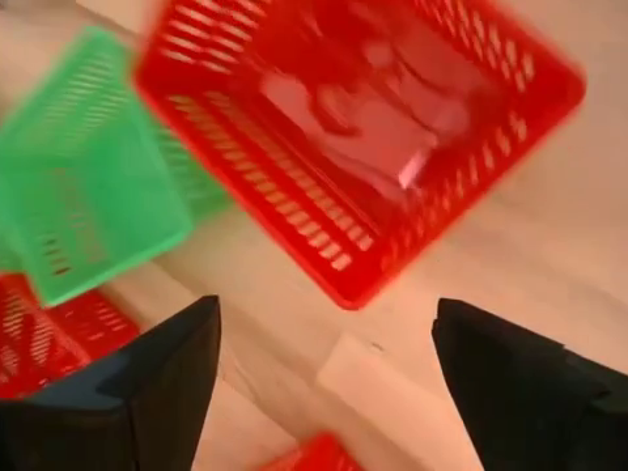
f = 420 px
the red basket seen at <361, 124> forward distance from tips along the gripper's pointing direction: 0.112 metres
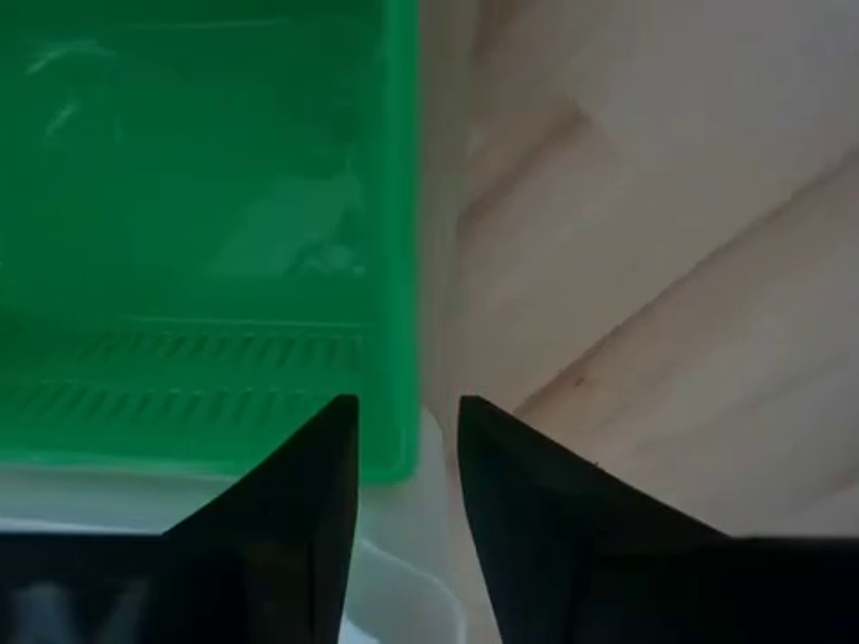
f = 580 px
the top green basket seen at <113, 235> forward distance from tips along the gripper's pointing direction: 0.130 metres
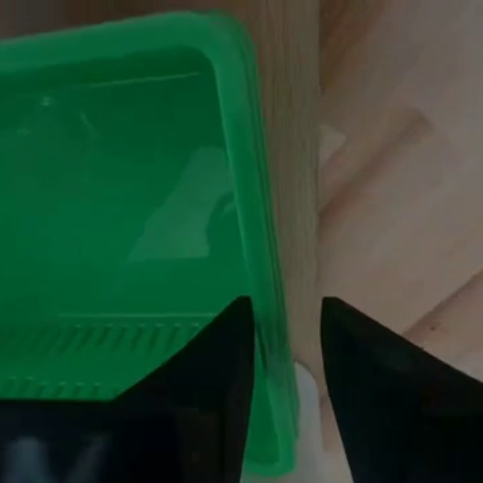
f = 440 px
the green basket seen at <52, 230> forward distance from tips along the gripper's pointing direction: 0.084 metres
